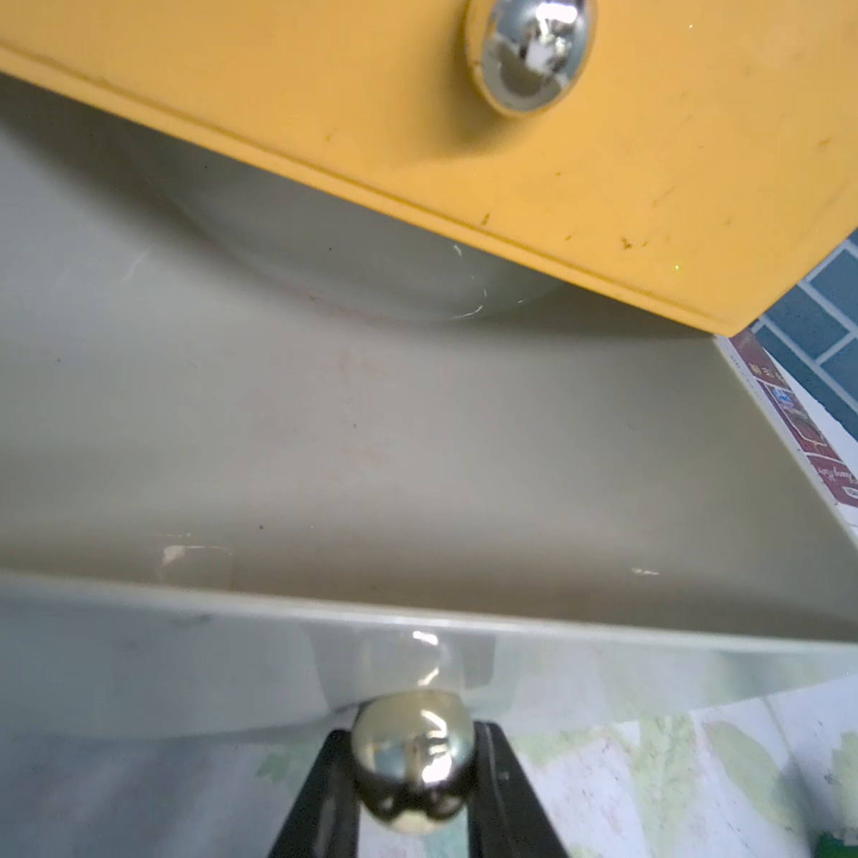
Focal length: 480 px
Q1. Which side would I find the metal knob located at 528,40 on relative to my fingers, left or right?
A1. right

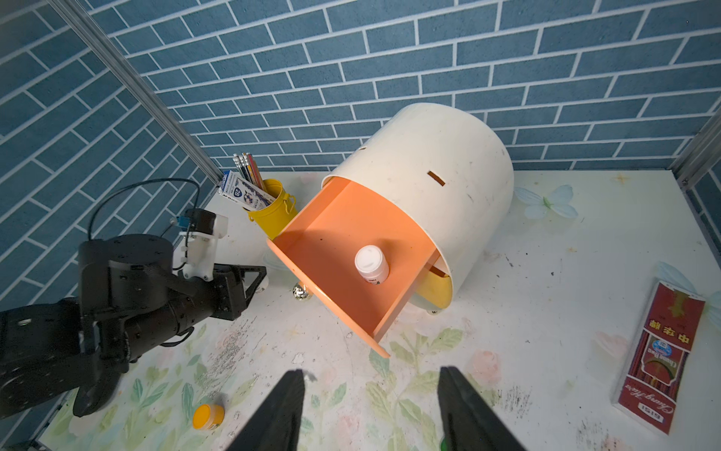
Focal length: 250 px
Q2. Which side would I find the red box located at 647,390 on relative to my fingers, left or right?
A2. right

